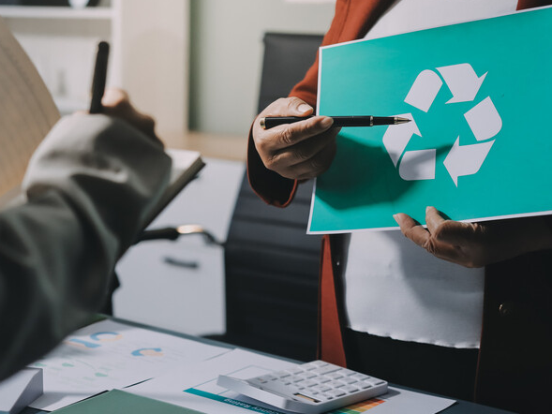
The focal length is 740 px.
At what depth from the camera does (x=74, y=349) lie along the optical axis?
1126 millimetres

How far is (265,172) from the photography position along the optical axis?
1.33 metres

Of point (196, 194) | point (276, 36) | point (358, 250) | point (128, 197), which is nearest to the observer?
point (128, 197)

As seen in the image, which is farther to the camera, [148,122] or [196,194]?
[196,194]

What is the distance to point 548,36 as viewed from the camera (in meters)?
1.01

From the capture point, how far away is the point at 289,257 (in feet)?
6.44

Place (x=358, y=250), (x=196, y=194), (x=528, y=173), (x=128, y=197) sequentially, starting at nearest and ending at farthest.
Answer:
(x=128, y=197) < (x=528, y=173) < (x=358, y=250) < (x=196, y=194)

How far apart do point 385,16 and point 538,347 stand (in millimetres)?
584

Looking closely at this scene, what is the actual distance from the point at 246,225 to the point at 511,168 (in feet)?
3.60

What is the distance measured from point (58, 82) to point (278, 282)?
78.2 inches

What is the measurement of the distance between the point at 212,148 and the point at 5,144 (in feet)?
7.37

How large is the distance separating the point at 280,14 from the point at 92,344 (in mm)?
2254

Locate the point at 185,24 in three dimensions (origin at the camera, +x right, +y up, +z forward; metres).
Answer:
(-0.40, 0.80, 3.22)

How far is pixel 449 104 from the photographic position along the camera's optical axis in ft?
3.46

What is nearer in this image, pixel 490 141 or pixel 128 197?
pixel 128 197

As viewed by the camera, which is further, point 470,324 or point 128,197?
point 470,324

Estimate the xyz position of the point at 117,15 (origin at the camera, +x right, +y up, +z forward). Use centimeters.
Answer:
(-64, 77, 295)

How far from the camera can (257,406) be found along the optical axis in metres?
0.93

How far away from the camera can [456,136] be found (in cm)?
105

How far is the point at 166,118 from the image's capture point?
128 inches

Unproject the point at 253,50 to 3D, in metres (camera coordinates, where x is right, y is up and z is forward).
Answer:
(-0.10, 0.68, 3.22)

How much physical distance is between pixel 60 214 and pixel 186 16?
9.60 ft

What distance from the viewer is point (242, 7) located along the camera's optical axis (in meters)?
3.22
